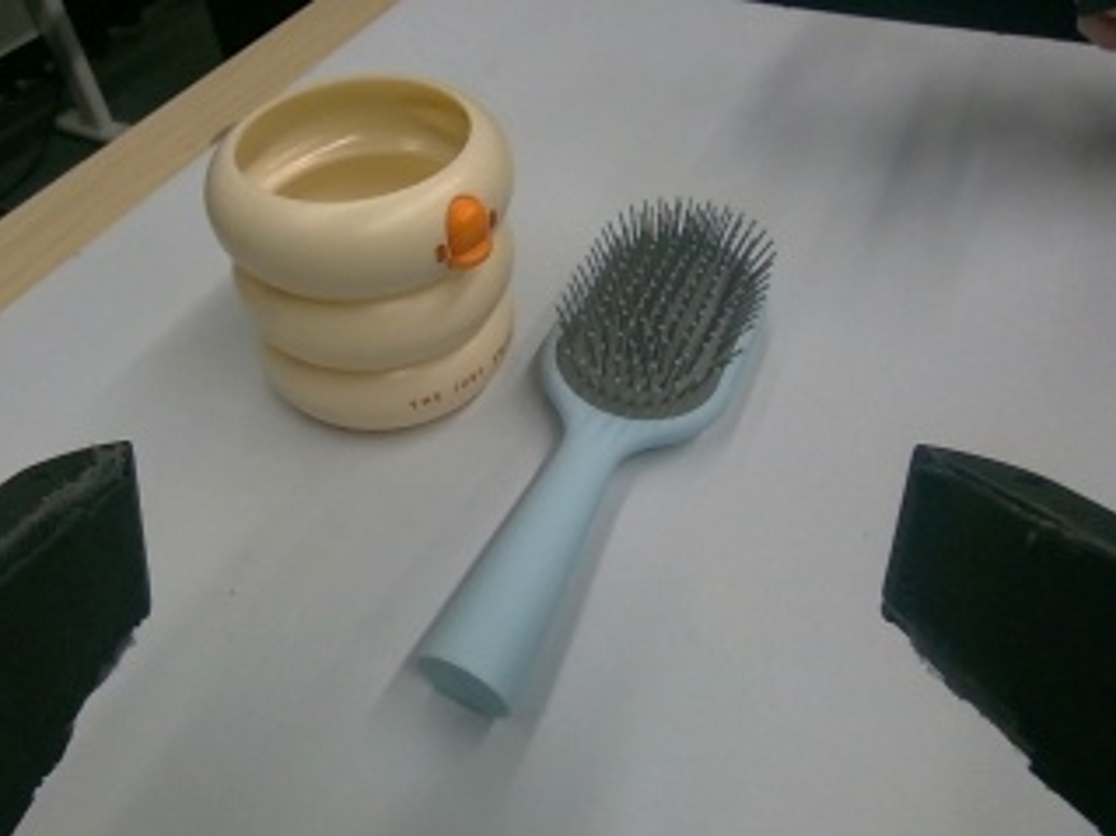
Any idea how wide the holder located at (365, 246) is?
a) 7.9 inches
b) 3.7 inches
b)
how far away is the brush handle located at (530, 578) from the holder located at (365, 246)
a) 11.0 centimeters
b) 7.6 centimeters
a)
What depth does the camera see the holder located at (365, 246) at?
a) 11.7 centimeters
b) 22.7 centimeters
b)
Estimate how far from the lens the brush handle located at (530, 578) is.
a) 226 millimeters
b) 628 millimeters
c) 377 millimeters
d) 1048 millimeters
a)
